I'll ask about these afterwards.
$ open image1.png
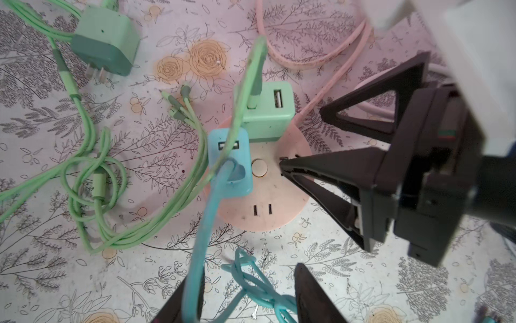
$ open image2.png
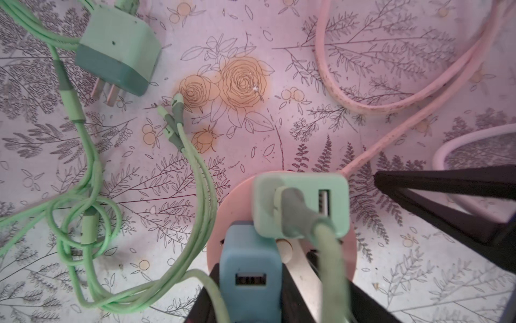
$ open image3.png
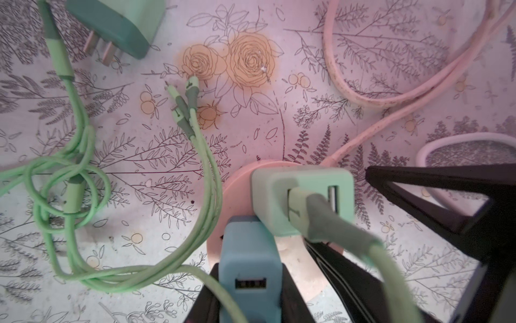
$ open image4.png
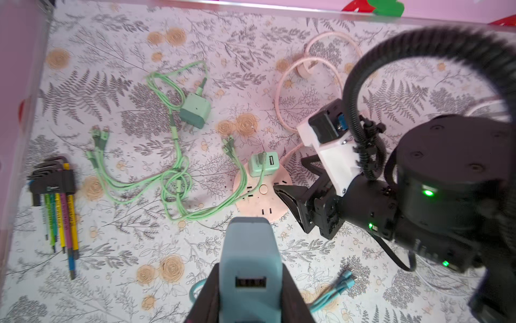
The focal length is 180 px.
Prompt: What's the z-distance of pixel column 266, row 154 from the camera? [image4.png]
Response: It's 25.1 cm away.

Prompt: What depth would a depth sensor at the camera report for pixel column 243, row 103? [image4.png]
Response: Roughly 34.4 cm from the viewpoint.

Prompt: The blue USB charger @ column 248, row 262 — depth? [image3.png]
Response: 7.1 cm, roughly.

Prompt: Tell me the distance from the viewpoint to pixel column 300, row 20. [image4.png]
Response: About 38.6 cm from the camera.

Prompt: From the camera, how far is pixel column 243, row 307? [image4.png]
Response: It's 7.2 cm away.

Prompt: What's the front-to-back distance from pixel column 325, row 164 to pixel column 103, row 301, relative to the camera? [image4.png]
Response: Close to 8.5 cm.

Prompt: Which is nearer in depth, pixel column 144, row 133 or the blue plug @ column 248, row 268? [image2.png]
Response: The blue plug @ column 248, row 268 is closer to the camera.

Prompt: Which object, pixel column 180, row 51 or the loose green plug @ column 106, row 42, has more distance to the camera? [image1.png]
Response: My answer is pixel column 180, row 51.

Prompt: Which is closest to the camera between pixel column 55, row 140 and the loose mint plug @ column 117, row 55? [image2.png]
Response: The loose mint plug @ column 117, row 55 is closer to the camera.

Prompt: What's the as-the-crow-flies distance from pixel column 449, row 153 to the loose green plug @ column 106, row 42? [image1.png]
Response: Straight line: 25.0 cm.

